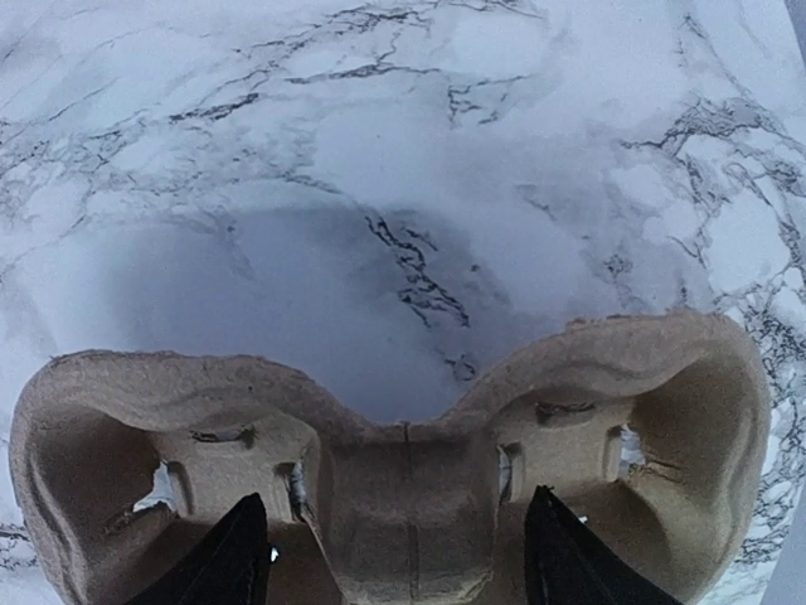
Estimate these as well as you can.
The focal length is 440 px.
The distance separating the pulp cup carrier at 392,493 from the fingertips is 0.028 meters.
